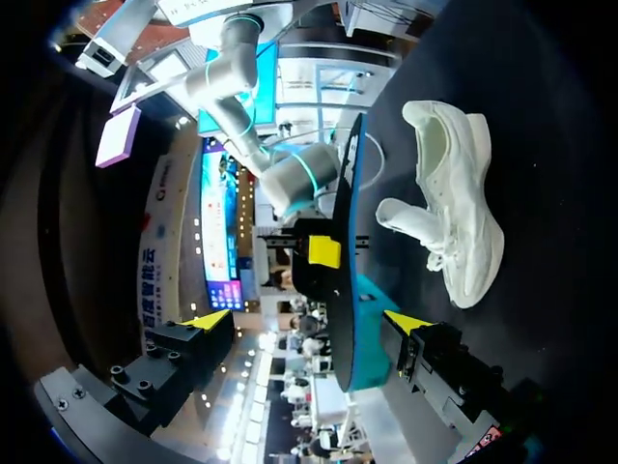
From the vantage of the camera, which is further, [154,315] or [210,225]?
[210,225]

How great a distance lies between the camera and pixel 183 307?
5305 mm

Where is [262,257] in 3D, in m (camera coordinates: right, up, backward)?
(-1.593, -0.735, -7.053)

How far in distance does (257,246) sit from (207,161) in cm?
342.1

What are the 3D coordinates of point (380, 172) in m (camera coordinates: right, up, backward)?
(0.231, 0.202, -0.594)

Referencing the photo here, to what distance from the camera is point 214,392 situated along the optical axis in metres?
4.678

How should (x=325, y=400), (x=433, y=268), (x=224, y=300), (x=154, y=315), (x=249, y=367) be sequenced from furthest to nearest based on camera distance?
1. (x=224, y=300)
2. (x=249, y=367)
3. (x=154, y=315)
4. (x=325, y=400)
5. (x=433, y=268)

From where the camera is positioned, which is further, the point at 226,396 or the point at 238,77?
the point at 226,396

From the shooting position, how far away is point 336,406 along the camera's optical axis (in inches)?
40.74

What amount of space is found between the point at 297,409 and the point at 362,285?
5.763 meters

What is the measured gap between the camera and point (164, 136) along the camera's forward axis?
4.455m

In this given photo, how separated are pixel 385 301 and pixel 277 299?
7.189 metres

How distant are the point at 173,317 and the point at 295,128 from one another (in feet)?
19.519

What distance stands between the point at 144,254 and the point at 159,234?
2.672ft

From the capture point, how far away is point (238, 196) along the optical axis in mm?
6429

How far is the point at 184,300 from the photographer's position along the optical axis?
5379mm

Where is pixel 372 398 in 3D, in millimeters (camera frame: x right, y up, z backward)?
(249, -624, -575)

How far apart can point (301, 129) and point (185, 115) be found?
277.1cm

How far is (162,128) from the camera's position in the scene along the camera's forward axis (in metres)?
4.054

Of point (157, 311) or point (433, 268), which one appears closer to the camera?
point (433, 268)

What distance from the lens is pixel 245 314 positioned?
712.2 cm

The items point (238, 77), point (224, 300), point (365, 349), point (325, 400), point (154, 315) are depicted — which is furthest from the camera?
point (224, 300)

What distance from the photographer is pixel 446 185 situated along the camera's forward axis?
0.187 m
